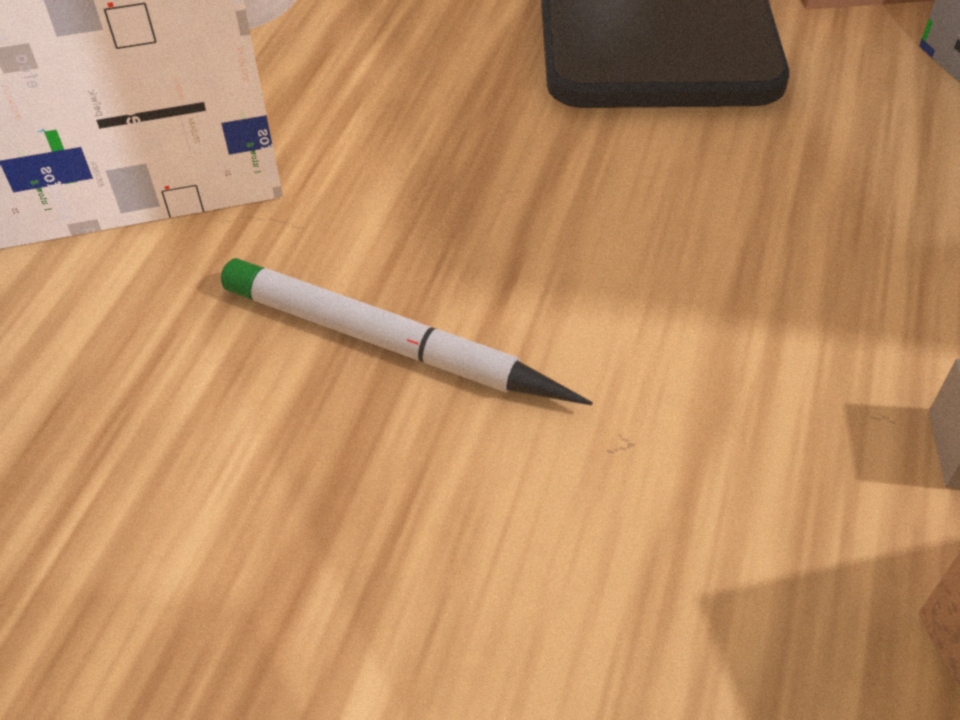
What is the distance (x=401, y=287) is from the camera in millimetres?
263

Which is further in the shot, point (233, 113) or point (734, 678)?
point (233, 113)

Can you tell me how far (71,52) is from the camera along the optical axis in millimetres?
236

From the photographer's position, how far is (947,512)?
22.2 cm

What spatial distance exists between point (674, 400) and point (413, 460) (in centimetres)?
5.9

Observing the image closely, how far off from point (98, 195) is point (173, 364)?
2.02 inches

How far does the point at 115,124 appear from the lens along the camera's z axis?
0.829 feet

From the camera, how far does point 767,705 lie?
0.197m

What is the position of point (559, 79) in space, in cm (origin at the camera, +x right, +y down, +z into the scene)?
(2.2, -7.8, 30.1)

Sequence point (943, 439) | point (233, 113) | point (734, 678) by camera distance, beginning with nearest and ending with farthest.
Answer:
point (734, 678)
point (943, 439)
point (233, 113)

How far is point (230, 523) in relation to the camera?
222 millimetres

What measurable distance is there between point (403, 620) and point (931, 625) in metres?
0.099

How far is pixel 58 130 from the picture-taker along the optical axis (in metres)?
0.250

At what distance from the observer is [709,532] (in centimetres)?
21.9

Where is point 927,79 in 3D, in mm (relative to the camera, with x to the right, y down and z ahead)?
(129, -81, 312)

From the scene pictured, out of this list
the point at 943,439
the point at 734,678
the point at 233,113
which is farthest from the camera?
the point at 233,113

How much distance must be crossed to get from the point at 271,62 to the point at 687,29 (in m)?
0.122

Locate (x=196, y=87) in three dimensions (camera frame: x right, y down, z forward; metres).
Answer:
(-0.066, -0.063, 0.251)

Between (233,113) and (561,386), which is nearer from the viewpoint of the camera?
(561,386)

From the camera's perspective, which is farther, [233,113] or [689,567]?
[233,113]

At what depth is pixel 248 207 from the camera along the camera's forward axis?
0.281 metres

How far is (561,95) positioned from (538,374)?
10.2 cm

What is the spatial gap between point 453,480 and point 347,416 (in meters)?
0.029
